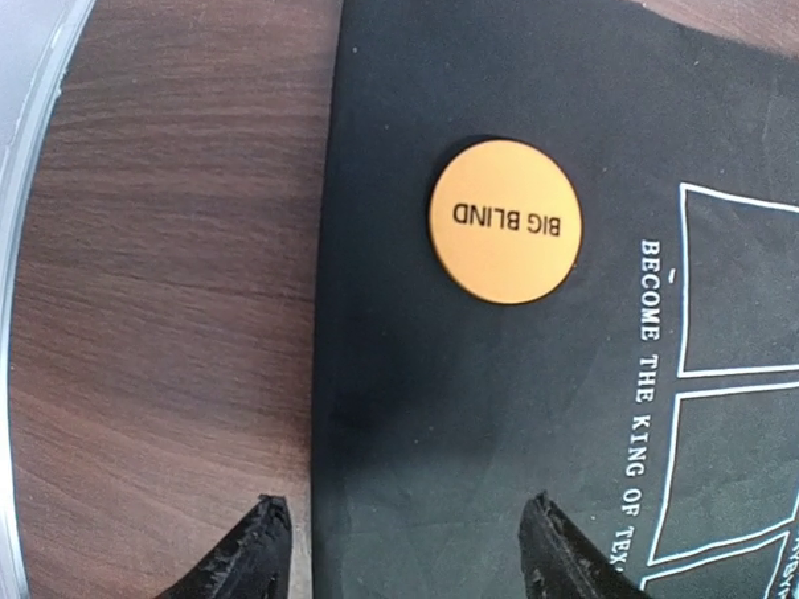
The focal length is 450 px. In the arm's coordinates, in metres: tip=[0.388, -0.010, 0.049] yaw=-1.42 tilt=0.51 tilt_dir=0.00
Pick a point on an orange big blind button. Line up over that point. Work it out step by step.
Orange big blind button: pixel (504, 208)
Where the gripper would land: (397, 475)
Gap right in the picture ≈ 0.033 m
Gap up in the picture ≈ 0.081 m
Picture right, in the arm's axes = (cos(yaw), sin(yaw)) = (cos(-1.42), sin(-1.42)) = (0.150, -0.989)
Picture up, in the arm's axes = (-sin(yaw), cos(yaw)) = (0.989, 0.150)
Move = gap right × picture right + gap up × picture up = 0.033 × (0.150, -0.989) + 0.081 × (0.989, 0.150) = (0.085, -0.020) m
Target = tip + move = (0.388, -0.010) + (0.085, -0.020) = (0.473, -0.030) m
Length of the move = √(0.085² + (-0.020)²) = 0.087 m
Lined up to begin with (within 0.02 m)? 0.087 ≥ 0.02, so no
